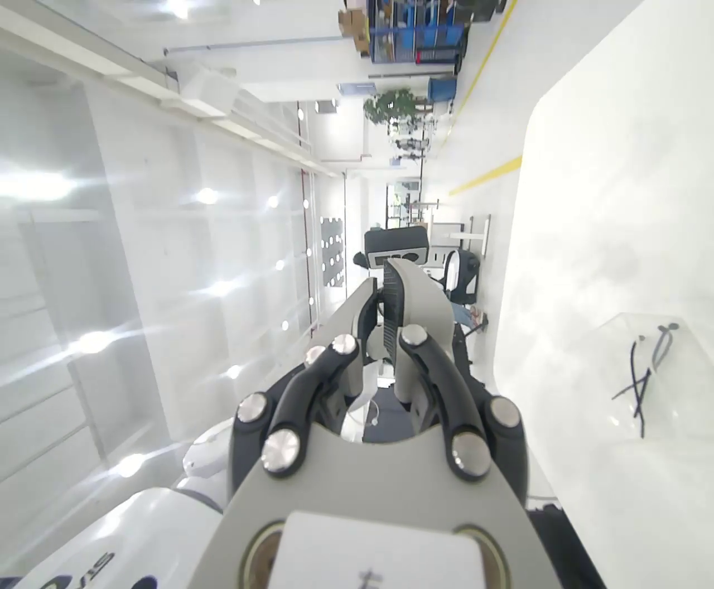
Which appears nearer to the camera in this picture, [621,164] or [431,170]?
[621,164]

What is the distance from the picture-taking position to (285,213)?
19.605 ft

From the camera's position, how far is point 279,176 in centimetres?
585.8

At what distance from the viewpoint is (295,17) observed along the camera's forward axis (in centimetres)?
409.0

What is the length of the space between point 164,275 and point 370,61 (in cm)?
494.6

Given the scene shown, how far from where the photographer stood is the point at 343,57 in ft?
14.48

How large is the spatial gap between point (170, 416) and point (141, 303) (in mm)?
1724

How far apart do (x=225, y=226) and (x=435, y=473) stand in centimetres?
544.5

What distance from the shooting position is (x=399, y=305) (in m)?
0.10

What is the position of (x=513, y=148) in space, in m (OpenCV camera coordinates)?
(1.167, -1.099, 2.139)

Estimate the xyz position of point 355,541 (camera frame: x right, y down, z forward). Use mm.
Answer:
(-4, 51, 48)

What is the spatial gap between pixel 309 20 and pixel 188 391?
633.2 cm

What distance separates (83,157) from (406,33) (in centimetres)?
478.3

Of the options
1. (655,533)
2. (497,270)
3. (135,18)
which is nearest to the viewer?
(655,533)

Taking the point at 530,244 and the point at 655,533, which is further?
the point at 530,244

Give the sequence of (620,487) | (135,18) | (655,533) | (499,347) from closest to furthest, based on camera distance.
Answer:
1. (655,533)
2. (620,487)
3. (499,347)
4. (135,18)

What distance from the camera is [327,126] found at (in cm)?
643.6

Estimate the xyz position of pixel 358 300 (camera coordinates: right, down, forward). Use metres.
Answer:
(-0.009, 0.011, 0.107)

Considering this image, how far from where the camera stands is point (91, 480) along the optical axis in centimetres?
292.5

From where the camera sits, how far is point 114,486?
9.761ft

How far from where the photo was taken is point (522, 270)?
18.41 inches

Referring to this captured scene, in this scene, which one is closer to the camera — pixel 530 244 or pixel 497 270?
pixel 530 244

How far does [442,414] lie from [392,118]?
631.0 cm
